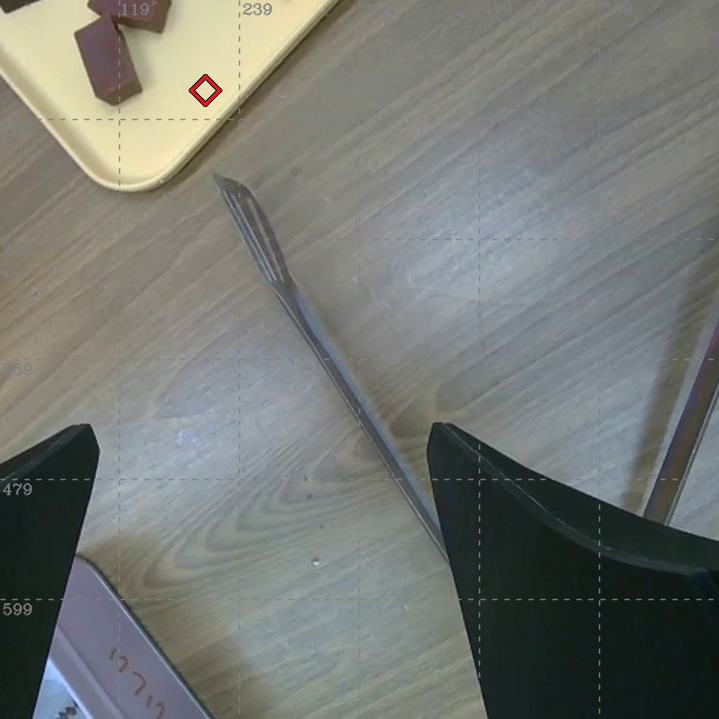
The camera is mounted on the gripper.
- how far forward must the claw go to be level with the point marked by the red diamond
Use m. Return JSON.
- {"result_m": 0.20}
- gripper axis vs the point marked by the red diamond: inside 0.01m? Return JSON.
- {"result": false}
